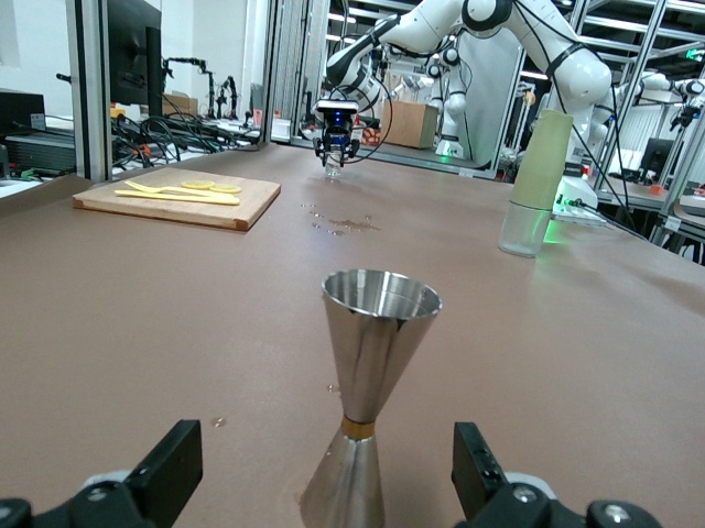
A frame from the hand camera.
the jigger offset left or right (metres) = right 0.015
range to the jigger (metres) = 0.147
